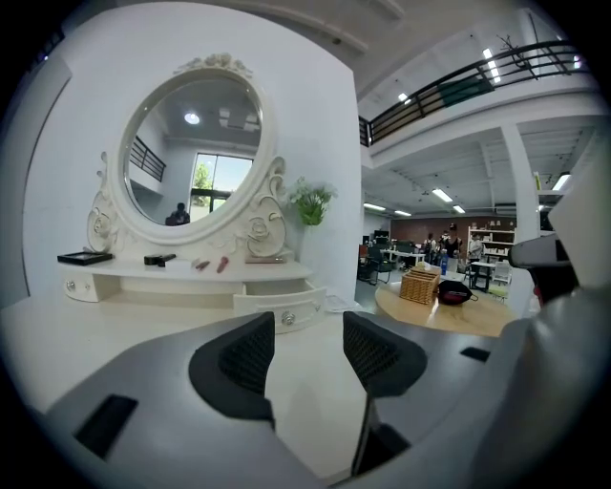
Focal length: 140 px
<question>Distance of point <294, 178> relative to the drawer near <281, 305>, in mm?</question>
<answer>397 millimeters</answer>
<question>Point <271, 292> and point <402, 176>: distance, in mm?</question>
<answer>3857 millimeters</answer>
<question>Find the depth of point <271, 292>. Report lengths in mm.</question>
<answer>306 millimeters</answer>
